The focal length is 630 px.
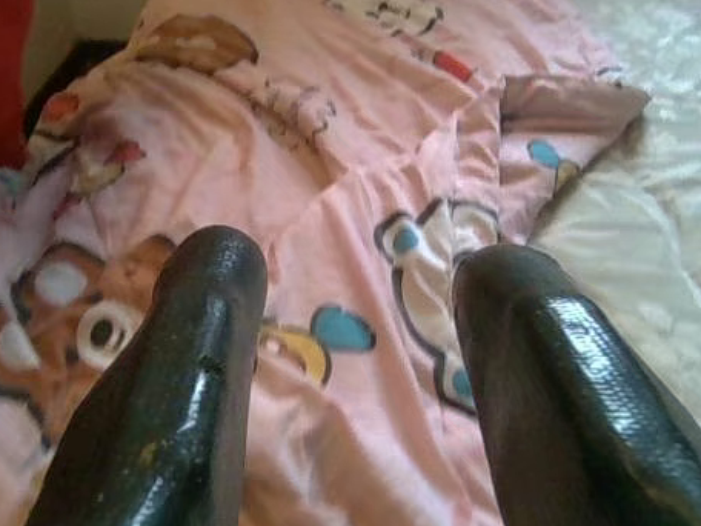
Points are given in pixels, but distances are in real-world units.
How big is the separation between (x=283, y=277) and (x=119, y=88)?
1.341 feet

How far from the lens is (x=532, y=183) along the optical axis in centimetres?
63.1

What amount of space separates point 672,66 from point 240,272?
1004mm

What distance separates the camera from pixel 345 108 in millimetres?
726

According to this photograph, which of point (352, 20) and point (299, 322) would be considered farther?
point (352, 20)

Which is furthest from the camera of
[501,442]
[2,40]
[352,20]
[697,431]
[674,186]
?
[352,20]

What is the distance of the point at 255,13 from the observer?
88.3 cm

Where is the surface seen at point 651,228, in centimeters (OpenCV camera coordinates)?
(30.8, -3.6, 65.5)

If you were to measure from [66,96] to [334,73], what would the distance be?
0.358 metres

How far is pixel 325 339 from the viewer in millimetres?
443

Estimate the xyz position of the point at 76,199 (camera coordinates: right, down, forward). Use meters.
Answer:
(-0.260, -0.060, 0.569)

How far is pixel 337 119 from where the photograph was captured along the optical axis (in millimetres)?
676

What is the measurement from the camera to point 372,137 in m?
0.672

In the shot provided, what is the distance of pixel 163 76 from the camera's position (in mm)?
740

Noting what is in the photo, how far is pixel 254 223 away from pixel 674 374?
368 millimetres

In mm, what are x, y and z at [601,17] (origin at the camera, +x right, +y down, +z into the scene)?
(411, -402, 1020)

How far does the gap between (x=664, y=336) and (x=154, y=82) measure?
0.607 m

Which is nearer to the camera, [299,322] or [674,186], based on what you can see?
[299,322]

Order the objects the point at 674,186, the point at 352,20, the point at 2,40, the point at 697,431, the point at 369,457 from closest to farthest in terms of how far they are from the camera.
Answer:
the point at 697,431 < the point at 369,457 < the point at 2,40 < the point at 674,186 < the point at 352,20

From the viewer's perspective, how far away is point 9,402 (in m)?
0.391

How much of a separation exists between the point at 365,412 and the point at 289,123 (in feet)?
1.222

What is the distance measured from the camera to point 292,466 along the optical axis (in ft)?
1.134
